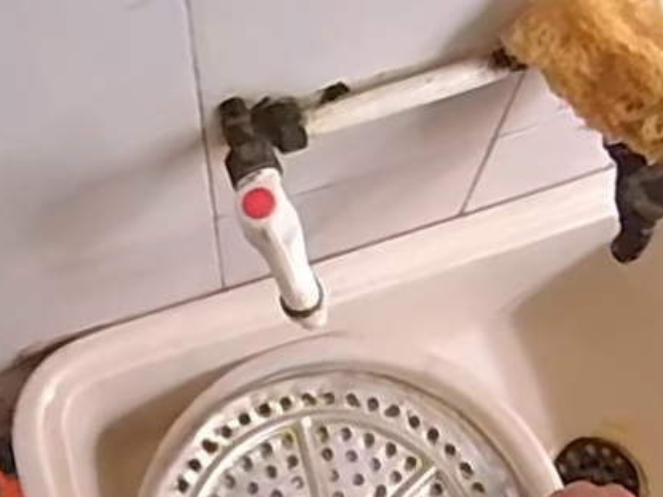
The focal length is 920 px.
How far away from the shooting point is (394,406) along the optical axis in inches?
29.30

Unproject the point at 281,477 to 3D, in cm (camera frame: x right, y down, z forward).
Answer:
(-3.9, 17.6, 70.8)

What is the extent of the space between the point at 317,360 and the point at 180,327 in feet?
0.381

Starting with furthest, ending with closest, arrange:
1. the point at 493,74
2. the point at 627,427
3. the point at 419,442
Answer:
the point at 627,427, the point at 419,442, the point at 493,74

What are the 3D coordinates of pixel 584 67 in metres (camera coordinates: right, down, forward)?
(0.130, -0.093, 0.485)

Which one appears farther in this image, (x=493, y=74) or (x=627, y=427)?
(x=627, y=427)

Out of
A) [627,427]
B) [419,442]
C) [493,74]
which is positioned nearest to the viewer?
[493,74]

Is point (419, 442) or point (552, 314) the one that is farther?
point (552, 314)

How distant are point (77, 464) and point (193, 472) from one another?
8.8 cm

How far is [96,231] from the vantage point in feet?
2.004

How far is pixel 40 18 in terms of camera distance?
0.384 metres

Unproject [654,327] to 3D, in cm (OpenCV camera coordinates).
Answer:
(28.2, 7.0, 82.4)

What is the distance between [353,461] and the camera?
28.42 inches

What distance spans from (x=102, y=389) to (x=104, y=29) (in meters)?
0.359

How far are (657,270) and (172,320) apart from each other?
1.347 feet

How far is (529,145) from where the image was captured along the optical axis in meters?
0.717

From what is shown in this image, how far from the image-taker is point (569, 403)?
892 millimetres

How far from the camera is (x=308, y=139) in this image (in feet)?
1.594

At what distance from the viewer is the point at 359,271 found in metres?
0.749

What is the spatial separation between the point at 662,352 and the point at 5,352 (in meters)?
0.556

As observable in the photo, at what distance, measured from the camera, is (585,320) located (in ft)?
2.825

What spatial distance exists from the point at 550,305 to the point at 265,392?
29.8 cm
